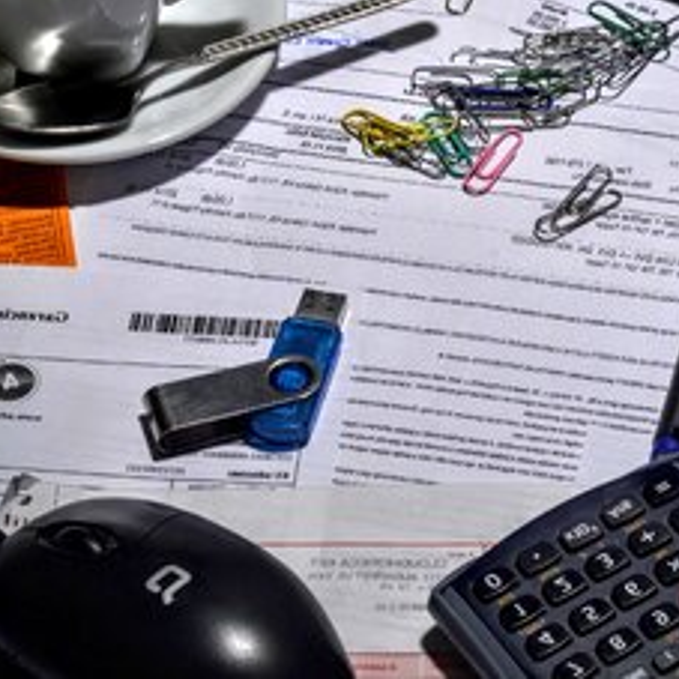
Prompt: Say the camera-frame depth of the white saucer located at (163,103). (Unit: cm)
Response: About 77 cm

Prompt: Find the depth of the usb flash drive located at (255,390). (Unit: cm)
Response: About 71 cm

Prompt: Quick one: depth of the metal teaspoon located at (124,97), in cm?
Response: About 76 cm

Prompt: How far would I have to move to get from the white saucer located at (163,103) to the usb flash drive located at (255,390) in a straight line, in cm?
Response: About 10 cm

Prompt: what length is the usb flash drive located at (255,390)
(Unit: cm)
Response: About 6 cm

